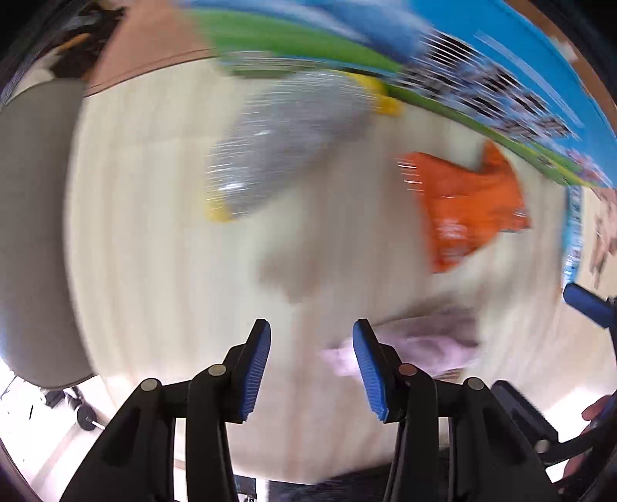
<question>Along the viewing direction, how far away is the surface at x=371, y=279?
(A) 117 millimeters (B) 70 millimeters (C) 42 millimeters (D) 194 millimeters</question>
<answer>A</answer>
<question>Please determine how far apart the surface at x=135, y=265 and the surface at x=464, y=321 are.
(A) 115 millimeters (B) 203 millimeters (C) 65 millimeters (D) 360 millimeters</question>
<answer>B</answer>
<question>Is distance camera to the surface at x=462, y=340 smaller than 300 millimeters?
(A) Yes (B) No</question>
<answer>A</answer>
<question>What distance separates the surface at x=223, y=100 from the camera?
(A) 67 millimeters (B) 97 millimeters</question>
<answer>B</answer>
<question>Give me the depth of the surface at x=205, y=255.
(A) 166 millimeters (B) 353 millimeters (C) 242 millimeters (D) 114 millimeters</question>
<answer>D</answer>
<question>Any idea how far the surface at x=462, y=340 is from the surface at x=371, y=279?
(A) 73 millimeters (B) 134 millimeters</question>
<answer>A</answer>
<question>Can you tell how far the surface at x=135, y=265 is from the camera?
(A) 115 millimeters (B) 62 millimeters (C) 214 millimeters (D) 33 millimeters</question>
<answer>A</answer>
